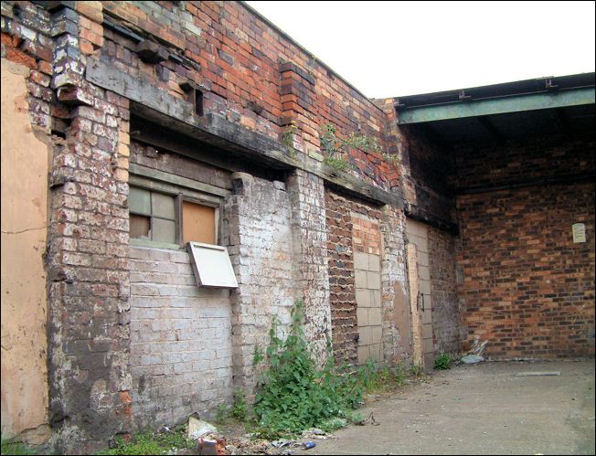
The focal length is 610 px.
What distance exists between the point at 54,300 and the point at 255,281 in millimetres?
2634

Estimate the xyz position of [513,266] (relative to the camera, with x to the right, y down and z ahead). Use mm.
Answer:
(4463, 796, 12719)

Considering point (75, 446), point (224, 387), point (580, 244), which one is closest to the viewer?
point (75, 446)

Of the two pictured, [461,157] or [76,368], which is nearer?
[76,368]

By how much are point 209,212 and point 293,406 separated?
6.94 feet

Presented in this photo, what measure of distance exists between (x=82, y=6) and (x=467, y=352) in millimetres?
10573

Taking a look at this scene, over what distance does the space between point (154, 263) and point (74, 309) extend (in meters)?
1.18

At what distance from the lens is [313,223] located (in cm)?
747

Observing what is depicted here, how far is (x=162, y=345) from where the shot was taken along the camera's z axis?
5.31 m

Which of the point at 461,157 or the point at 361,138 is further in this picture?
the point at 461,157

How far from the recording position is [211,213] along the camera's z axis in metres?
6.29

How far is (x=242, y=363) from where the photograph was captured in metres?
6.13

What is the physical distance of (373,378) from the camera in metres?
8.40

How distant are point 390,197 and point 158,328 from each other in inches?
216

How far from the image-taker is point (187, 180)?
19.3 feet

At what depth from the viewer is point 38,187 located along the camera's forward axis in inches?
167

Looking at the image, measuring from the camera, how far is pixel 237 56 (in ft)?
21.6

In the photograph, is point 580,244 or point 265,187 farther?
point 580,244

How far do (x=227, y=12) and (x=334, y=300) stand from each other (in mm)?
3681

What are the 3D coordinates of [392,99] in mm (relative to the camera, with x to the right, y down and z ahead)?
(1635, -2227, 10602)

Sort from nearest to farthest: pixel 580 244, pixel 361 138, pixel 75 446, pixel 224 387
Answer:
pixel 75 446 < pixel 224 387 < pixel 361 138 < pixel 580 244

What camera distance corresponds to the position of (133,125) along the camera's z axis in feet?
17.5

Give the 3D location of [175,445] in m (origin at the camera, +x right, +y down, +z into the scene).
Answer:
(-0.98, 1.74, 4.92)
